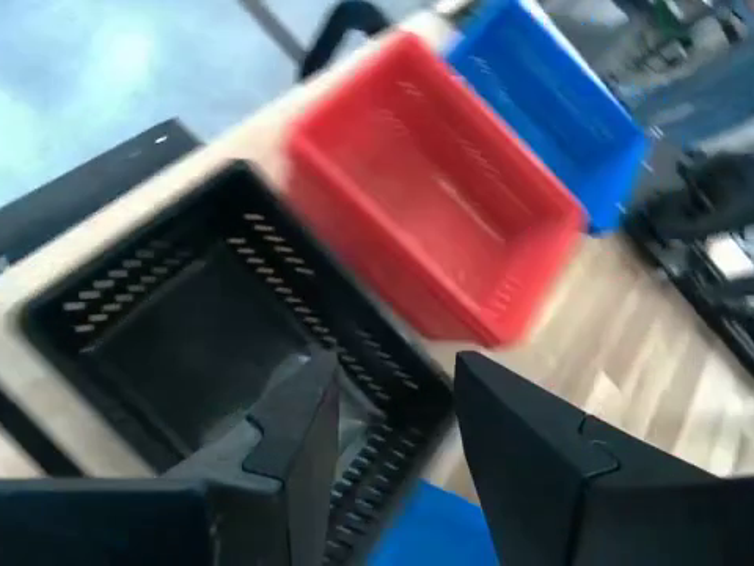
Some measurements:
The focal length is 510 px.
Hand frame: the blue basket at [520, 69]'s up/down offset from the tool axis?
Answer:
8.0 cm up
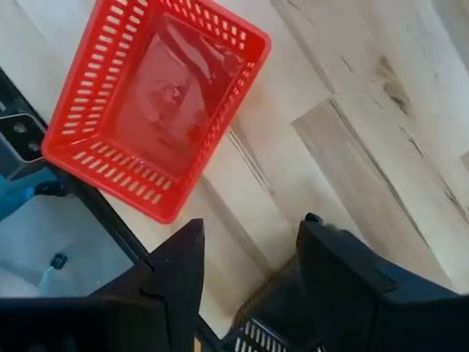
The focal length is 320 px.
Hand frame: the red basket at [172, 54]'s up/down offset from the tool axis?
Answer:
5.9 cm up
